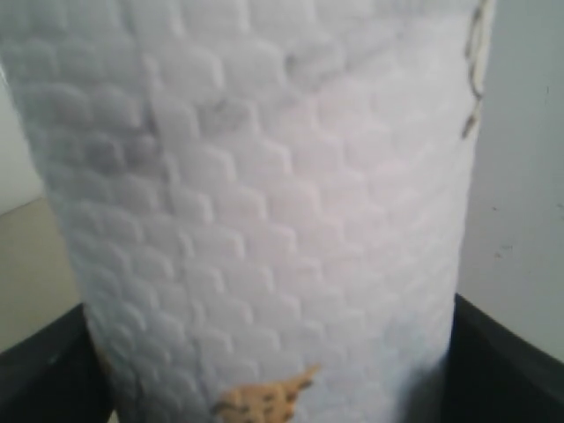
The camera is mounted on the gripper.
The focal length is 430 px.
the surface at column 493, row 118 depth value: 10.4 in
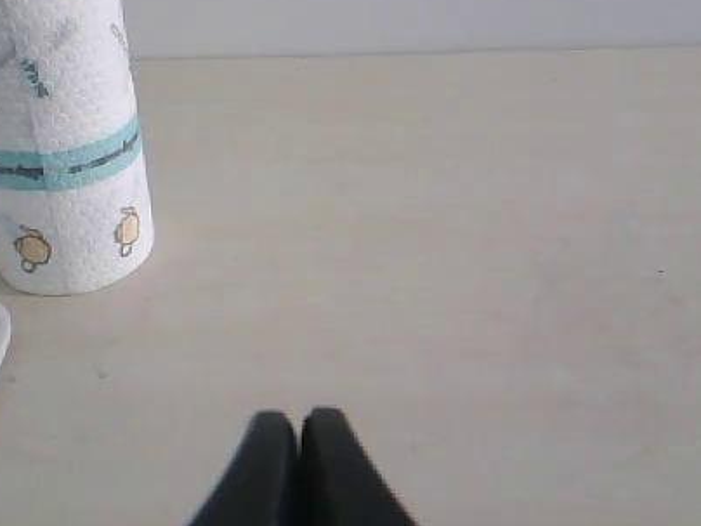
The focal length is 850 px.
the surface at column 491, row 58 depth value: 25.7 in
